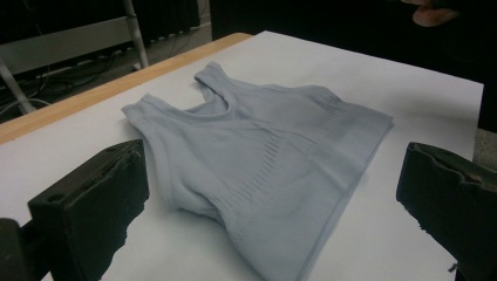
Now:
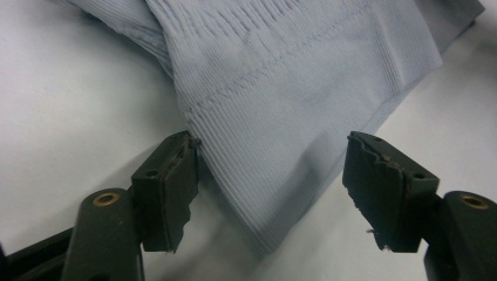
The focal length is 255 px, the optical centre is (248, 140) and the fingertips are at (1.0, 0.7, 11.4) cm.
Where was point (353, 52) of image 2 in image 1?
[307, 182]
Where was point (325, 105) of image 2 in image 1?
[300, 214]
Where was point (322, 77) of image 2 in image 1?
[293, 202]
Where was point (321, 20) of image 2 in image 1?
[283, 175]
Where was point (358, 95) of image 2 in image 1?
[319, 202]
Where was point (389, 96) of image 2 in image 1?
[340, 196]
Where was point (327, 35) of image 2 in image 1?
[289, 181]
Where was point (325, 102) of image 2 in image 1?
[299, 213]
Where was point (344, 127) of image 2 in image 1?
[315, 222]
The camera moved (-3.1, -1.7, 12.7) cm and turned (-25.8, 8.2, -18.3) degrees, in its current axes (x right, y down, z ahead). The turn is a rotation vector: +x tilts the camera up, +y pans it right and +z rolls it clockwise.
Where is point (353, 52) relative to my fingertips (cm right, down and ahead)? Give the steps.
In image 1: (307, 182)
Lens distortion: small
Without the rotation = (307, 182) rotated by (25.8, -8.2, 18.3) degrees = (273, 78)
Shift in x = 273 − 353 = -80 px
Pixels from centre = 273 − 248 = 25 px
Depth = (focal length × move right − pixels from centre × move ahead) ÷ shift = (255 × (-3.1) − 25 × 12.7) ÷ (-80) = (-790.5 − 317.5) ÷ (-80) = -1108 ÷ (-80) = 13.8 cm
Right of the camera = (x − centre x) × depth ÷ focal length = (353 − 248) × 13.8 ÷ 255 = 5.7 cm
Down from the camera = (y − centre y) × depth ÷ focal length = (52 − 140) × 13.8 ÷ 255 = -4.8 cm
Offset = (right, down, depth) − fingertips = (5.7, -4.8, 13.8) − (1.0, 0.7, 11.4) = (4.7, -5.5, 2.4) cm
Is that point where the fingertips would close? no
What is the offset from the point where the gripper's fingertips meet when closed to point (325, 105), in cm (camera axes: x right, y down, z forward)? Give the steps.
In image 1: (300, 214)
Lens distortion: small
Without the rotation = (300, 214) rotated by (25.8, -8.2, 18.3) degrees = (255, 105)
Shift in x = 255 − 325 = -70 px
Pixels from centre = 255 − 248 = 7 px
Depth = (focal length × move right − pixels from centre × move ahead) ÷ shift = (255 × (-3.1) − 7 × 12.7) ÷ (-70) = (-790.5 − 88.9) ÷ (-70) = -879.4 ÷ (-70) = 12.6 cm
Right of the camera = (x − centre x) × depth ÷ focal length = (325 − 248) × 12.6 ÷ 255 = 3.8 cm
Down from the camera = (y − centre y) × depth ÷ focal length = (105 − 140) × 12.6 ÷ 255 = -1.7 cm
Offset = (right, down, depth) − fingertips = (3.8, -1.7, 12.6) − (1.0, 0.7, 11.4) = (2.8, -2.4, 1.2) cm
Is that point where the fingertips would close? no
